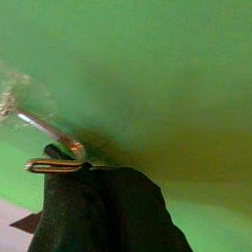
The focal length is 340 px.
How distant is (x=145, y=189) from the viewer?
74mm

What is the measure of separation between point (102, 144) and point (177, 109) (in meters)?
0.02

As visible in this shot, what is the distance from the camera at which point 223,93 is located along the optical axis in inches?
2.90

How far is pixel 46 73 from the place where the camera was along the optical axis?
75 mm

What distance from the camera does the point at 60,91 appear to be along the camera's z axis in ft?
0.26

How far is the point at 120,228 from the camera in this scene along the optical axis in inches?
2.58

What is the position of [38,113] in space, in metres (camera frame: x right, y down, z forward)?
(-0.022, -0.003, 0.085)

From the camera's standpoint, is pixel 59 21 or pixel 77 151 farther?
pixel 77 151

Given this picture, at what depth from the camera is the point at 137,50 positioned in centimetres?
6.9

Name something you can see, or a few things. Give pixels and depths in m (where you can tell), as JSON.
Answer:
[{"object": "thin metal key ring", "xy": [55, 166]}, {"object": "small metal hook", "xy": [44, 128], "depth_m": 0.084}]

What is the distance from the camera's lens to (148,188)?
0.07m

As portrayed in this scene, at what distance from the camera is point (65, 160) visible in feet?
0.25

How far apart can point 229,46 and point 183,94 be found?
13mm

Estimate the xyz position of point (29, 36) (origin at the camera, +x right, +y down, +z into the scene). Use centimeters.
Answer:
(-2.0, -1.8, 6.8)

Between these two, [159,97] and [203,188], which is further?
[203,188]

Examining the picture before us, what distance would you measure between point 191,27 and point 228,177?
4.5 cm

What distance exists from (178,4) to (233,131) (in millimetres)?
32
